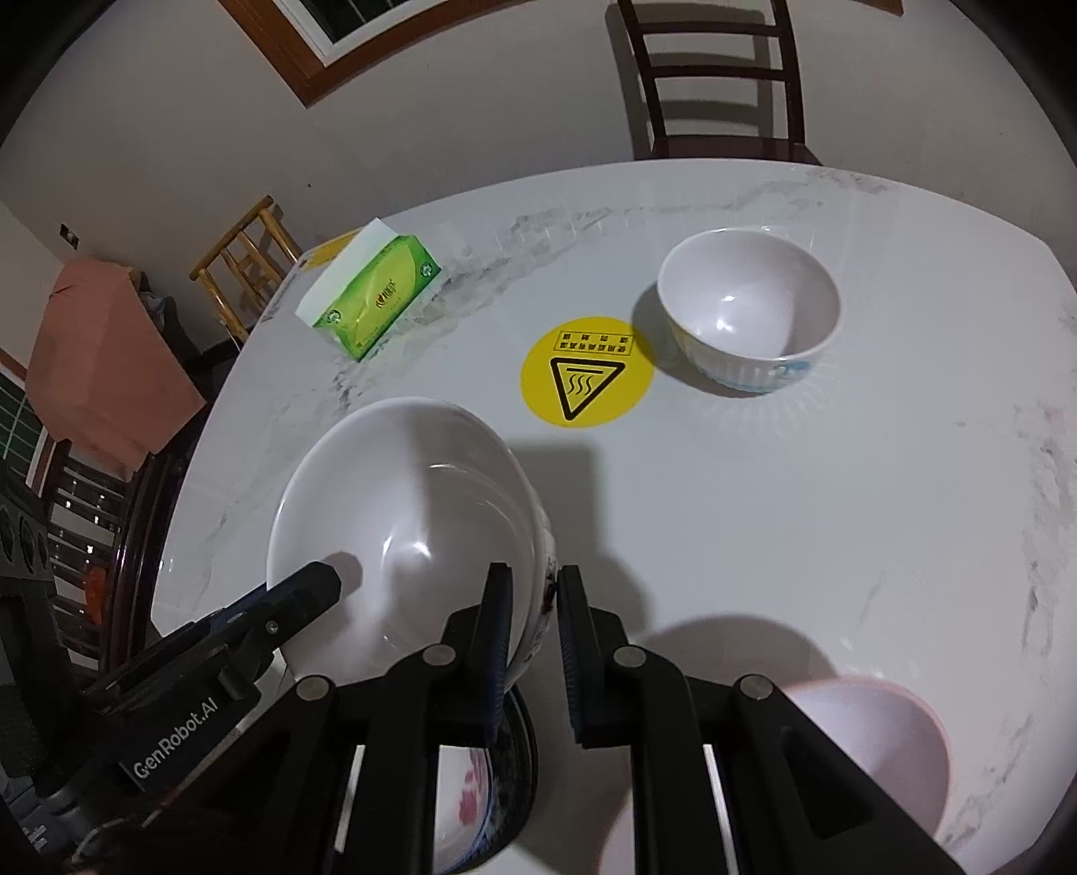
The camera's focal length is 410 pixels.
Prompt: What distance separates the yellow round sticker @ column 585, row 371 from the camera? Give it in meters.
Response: 0.286 m

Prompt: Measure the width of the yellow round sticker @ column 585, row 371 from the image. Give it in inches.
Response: 3.7 in

